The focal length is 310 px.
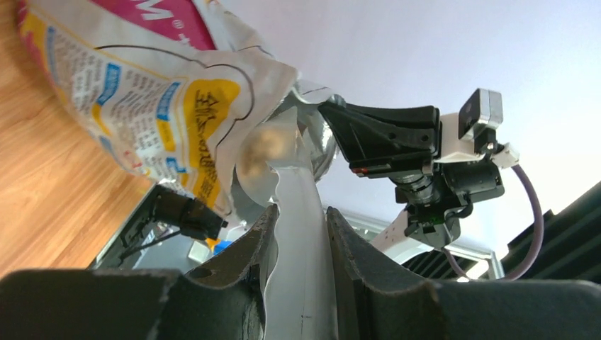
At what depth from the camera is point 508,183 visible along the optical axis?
0.77 metres

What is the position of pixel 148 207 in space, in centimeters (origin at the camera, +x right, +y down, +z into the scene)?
(-29.6, 6.5, 57.2)

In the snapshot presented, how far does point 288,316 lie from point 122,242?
53.5 cm

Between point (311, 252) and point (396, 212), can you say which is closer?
point (311, 252)

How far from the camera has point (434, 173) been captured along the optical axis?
374 mm

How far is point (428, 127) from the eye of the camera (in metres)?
0.33

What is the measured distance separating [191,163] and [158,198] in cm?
38.2

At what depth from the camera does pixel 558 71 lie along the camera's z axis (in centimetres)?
57.8

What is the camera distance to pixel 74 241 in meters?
0.41

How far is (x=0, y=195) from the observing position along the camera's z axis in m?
0.29

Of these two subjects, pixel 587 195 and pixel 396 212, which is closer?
pixel 396 212

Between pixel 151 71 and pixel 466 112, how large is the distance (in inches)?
11.72

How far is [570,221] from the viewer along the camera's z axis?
6.615 feet

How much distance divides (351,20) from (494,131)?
1.336 feet

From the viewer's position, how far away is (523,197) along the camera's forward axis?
0.80m

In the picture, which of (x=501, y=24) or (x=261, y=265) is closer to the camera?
(x=261, y=265)

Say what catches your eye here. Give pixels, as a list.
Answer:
- clear scoop [302,256]

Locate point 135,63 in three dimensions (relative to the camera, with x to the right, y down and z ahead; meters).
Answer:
(-0.132, -0.085, 0.235)
